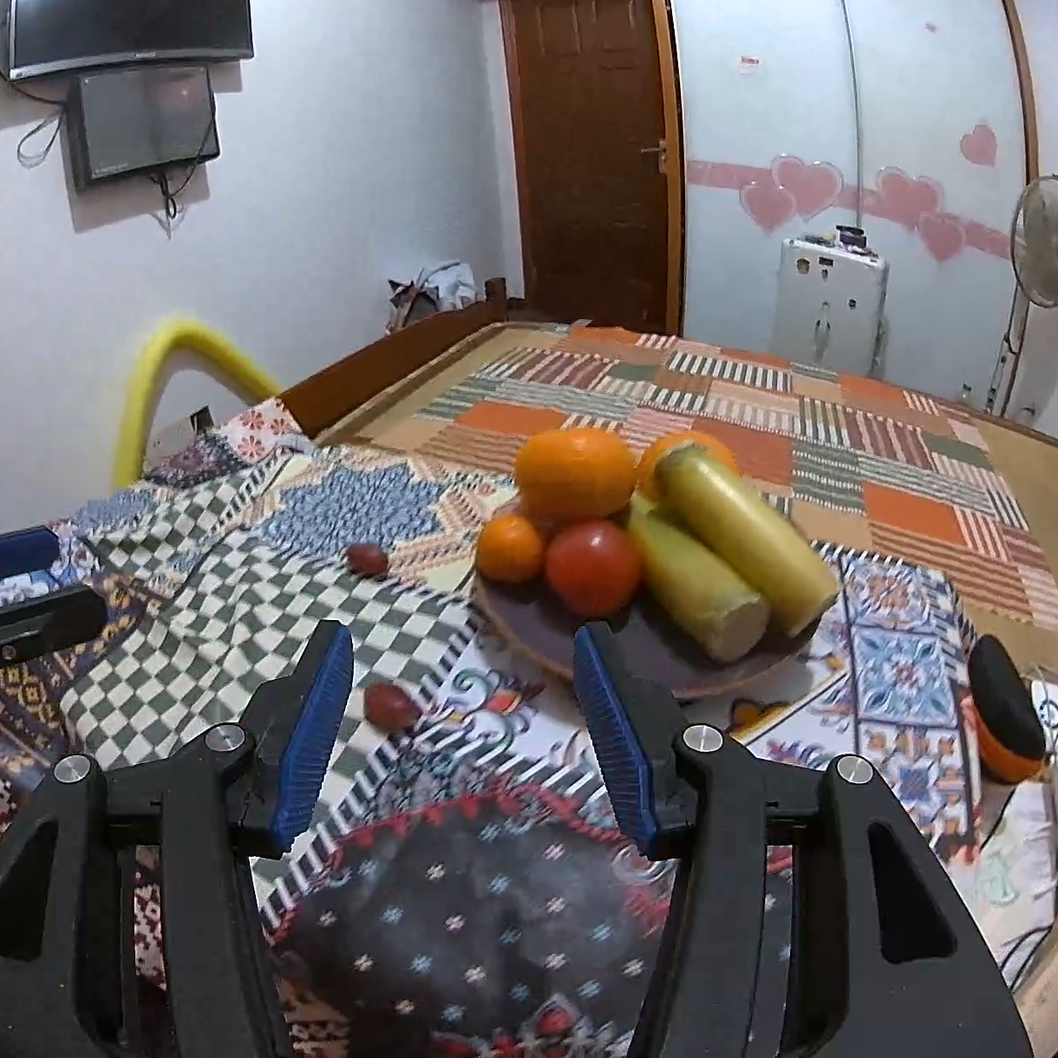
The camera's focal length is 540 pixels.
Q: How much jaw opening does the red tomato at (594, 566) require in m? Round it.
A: approximately 0.04 m
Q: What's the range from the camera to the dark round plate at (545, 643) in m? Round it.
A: approximately 0.24 m
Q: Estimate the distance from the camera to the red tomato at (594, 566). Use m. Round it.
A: approximately 0.24 m
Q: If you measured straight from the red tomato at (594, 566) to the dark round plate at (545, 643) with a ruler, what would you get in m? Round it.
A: approximately 0.04 m
